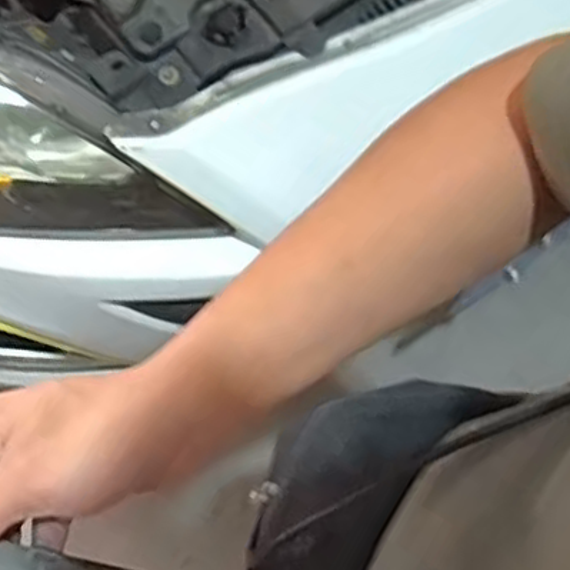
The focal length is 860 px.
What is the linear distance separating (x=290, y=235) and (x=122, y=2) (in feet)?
1.597

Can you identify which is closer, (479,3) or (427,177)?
(427,177)

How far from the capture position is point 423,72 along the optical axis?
0.836 m

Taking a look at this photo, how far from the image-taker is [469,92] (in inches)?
16.02

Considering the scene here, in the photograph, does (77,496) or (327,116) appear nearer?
(77,496)

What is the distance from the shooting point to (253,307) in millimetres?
368

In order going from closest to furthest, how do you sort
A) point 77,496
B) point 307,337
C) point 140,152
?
point 77,496 < point 307,337 < point 140,152

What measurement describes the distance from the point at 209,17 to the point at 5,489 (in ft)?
1.954

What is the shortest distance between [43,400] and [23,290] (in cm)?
54.6

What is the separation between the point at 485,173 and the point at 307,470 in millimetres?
212

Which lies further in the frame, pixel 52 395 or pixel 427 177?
pixel 427 177

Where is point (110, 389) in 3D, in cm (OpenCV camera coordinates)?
(-7.1, 4.3, 34.5)

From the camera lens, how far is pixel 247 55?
0.819 metres

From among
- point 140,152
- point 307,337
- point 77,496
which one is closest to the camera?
point 77,496

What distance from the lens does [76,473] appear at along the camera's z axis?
12.87 inches

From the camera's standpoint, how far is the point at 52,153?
0.836 m

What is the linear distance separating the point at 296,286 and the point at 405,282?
51 millimetres

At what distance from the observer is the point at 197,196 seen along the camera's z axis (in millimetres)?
810

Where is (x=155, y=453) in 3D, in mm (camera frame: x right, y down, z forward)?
(-53, 69, 344)

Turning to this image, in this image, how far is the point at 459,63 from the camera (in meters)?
0.841

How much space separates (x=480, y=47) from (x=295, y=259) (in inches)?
21.47

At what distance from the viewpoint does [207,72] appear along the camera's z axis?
0.813 metres

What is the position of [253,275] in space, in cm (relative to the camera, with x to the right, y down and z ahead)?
(-1.4, -0.4, 37.2)
